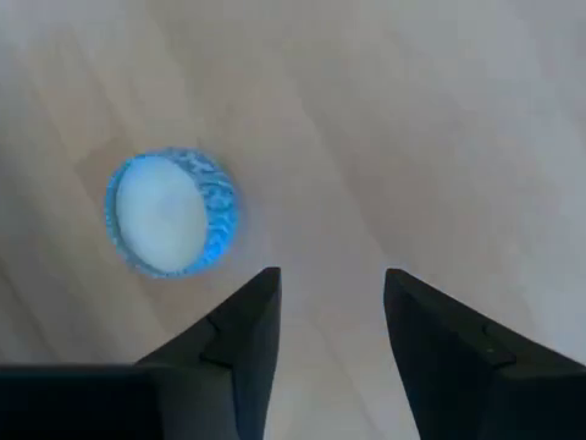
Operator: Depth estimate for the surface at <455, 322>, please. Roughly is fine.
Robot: Maybe 7 cm.
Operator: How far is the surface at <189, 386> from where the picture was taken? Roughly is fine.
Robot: 4 cm or so.
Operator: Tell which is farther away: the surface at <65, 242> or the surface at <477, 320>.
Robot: The surface at <65, 242> is further.
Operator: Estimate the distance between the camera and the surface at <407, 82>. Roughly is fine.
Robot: Its depth is about 17 cm.
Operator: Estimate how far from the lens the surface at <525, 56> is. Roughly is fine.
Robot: 16 cm, roughly.
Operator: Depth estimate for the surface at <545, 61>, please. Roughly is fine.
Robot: It's 16 cm away.
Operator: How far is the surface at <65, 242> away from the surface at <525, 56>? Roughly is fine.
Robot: 27 cm or so.
